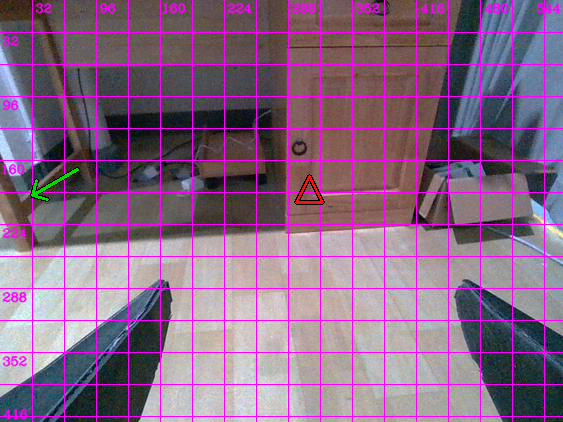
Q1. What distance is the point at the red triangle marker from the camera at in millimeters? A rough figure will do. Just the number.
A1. 1028

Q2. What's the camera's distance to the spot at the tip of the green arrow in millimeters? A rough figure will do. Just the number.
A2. 1114

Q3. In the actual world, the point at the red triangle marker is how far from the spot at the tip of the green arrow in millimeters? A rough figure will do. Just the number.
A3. 883

